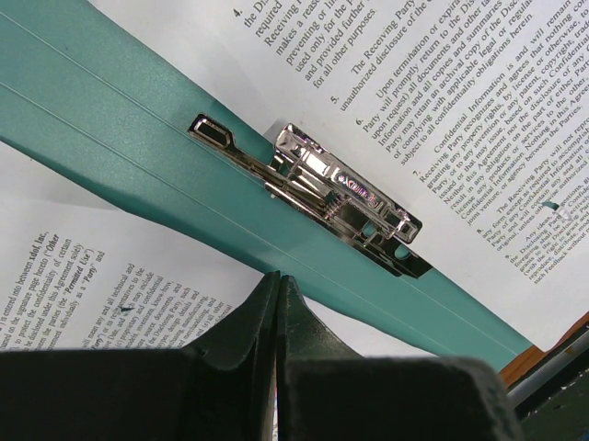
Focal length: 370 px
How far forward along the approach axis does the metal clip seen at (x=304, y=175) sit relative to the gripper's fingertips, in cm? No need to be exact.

3 cm.

